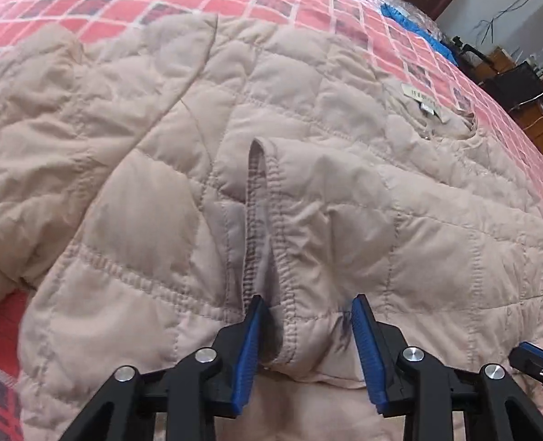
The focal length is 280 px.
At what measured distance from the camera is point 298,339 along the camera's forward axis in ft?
0.302

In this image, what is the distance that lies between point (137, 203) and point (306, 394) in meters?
0.103

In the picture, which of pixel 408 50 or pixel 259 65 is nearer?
pixel 259 65

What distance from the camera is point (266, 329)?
0.327 feet

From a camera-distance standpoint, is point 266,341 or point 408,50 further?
point 408,50

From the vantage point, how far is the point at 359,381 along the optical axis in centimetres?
10.3

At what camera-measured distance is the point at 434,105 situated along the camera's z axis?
21.4 cm

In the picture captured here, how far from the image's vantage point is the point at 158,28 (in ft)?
0.505

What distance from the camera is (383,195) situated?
0.125m

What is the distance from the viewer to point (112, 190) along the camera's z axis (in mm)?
102

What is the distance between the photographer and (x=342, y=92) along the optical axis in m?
0.163

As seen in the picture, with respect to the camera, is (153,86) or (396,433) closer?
(396,433)

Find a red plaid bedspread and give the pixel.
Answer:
[80, 3]

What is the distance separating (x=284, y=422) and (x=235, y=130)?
0.434 ft

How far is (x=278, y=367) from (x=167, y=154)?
100 millimetres

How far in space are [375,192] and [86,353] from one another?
0.459ft

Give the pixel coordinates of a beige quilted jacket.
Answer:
[317,156]

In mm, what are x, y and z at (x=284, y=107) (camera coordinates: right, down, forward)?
(6, -63, 146)

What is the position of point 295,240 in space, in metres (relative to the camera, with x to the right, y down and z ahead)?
(0.009, 0.007, 0.102)
